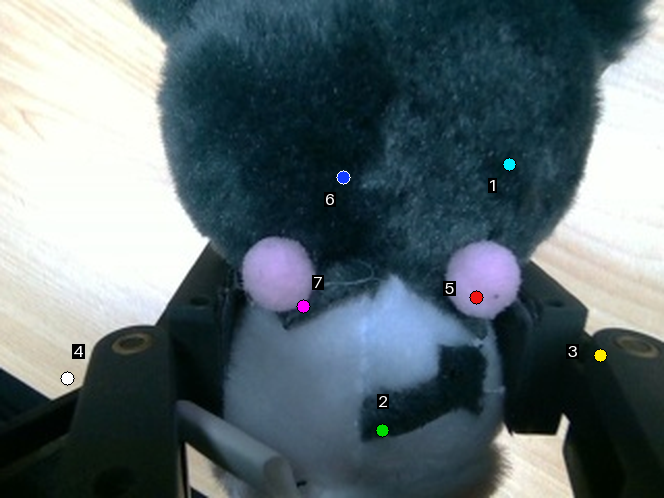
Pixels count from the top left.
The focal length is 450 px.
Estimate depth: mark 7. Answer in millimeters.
Around 74 mm.
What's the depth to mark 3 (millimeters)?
It's about 70 mm away.
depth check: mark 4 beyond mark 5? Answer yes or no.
yes
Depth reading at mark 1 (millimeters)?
63 mm from the camera.
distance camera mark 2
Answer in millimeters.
73 mm or so.
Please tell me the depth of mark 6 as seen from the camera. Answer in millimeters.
That's 65 mm.
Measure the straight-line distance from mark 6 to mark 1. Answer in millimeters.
It comes to 23 mm.
